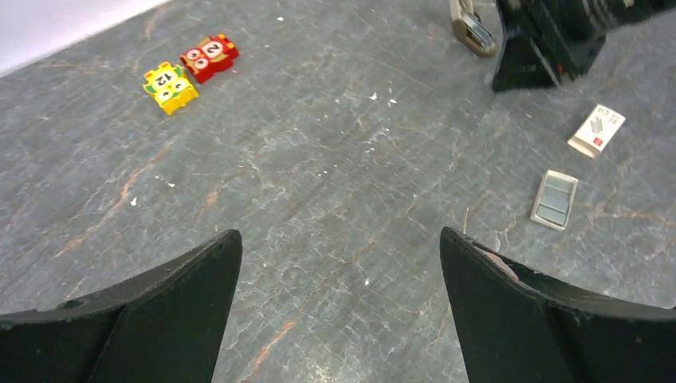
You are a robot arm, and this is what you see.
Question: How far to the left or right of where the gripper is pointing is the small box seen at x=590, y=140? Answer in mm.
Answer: Seen from the wrist camera, the small box seen at x=590, y=140 is offset from the fingertips by 263 millimetres right.

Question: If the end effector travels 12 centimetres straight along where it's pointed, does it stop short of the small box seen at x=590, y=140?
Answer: Yes.

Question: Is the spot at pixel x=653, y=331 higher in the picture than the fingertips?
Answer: No.

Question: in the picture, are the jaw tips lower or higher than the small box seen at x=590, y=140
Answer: In the picture, the jaw tips appear lower than the small box seen at x=590, y=140.

